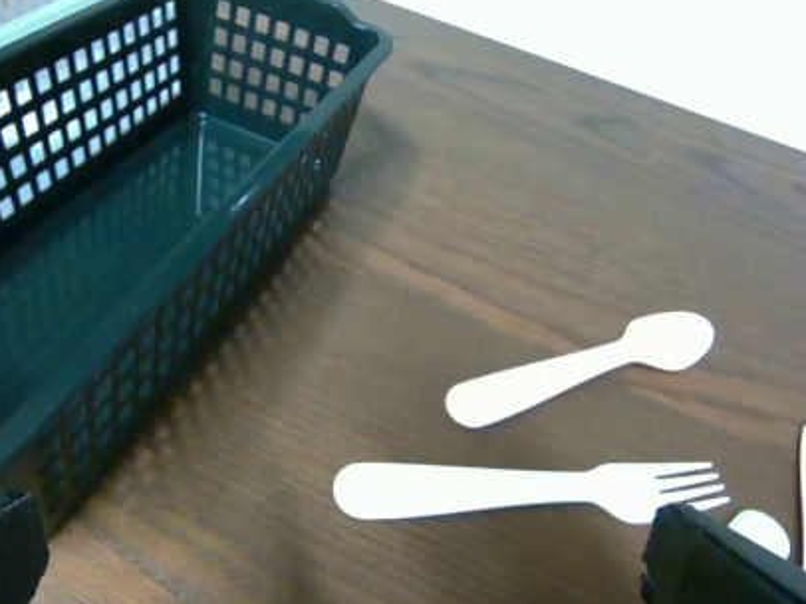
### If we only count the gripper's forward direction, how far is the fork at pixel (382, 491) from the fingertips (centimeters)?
around 12.6 centimeters

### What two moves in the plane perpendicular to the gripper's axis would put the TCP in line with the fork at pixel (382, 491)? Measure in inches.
right: 0.6 inches, down: 3.8 inches

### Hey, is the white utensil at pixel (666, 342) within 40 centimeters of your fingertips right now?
yep

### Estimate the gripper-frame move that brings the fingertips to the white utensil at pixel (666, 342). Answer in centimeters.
right: 17.0 centimeters, down: 8.4 centimeters, forward: 22.9 centimeters

